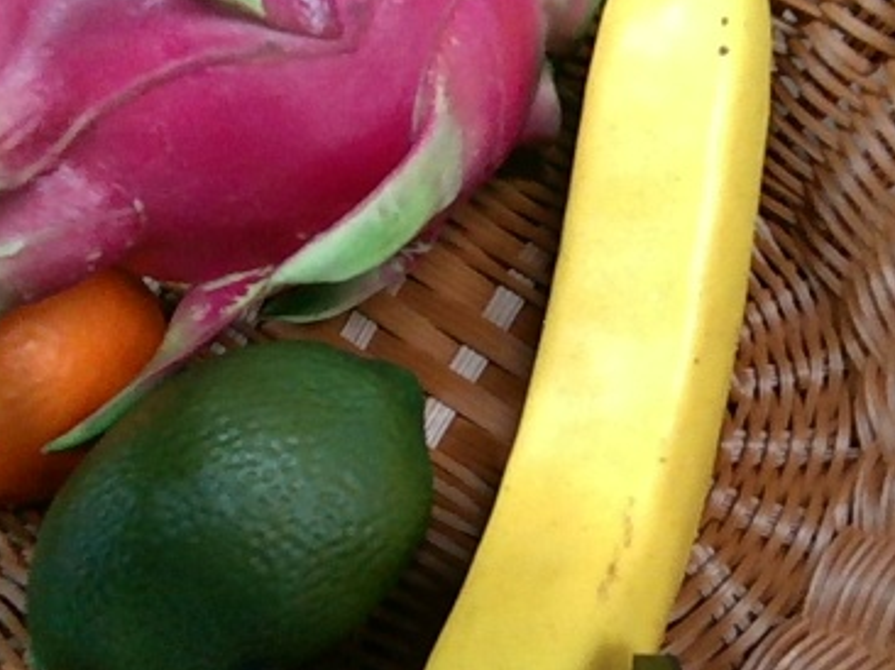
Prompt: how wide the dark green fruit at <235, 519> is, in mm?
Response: 79 millimeters wide.

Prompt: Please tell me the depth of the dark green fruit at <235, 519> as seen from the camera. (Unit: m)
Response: It's roughly 0.165 meters from the lens.

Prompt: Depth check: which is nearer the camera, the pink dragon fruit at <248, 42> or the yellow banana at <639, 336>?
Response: The pink dragon fruit is nearer the lens.

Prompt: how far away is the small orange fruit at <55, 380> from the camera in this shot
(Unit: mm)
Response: The camera is 182 millimeters from the small orange fruit at <55, 380>.

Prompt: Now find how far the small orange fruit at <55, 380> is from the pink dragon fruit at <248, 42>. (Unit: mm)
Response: Somewhere around 76 millimeters.

